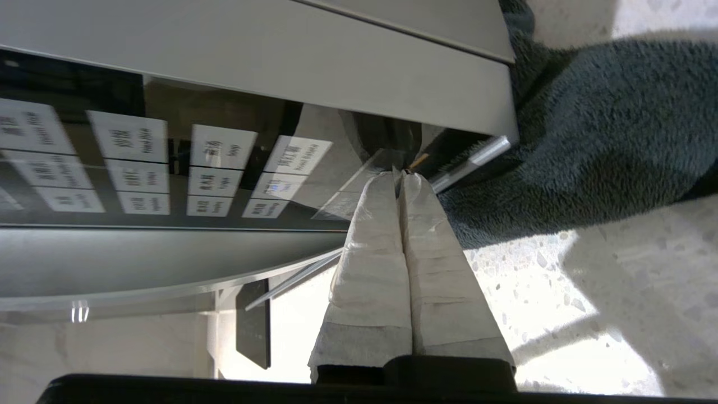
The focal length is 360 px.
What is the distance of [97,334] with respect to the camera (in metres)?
0.913

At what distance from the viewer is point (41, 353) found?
0.818 metres

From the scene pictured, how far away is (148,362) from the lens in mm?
968

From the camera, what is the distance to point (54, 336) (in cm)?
84.7
